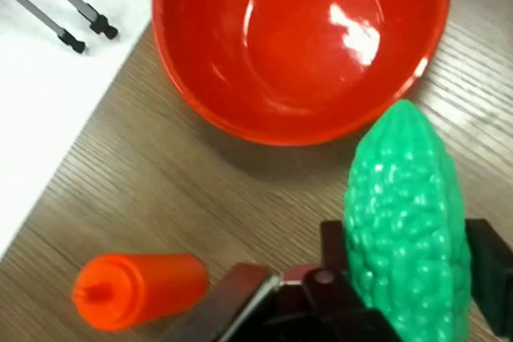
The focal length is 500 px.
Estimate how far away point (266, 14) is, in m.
0.322
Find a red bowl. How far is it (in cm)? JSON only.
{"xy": [298, 35], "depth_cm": 31.8}
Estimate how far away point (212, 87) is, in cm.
29.6
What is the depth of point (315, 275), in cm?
12.7
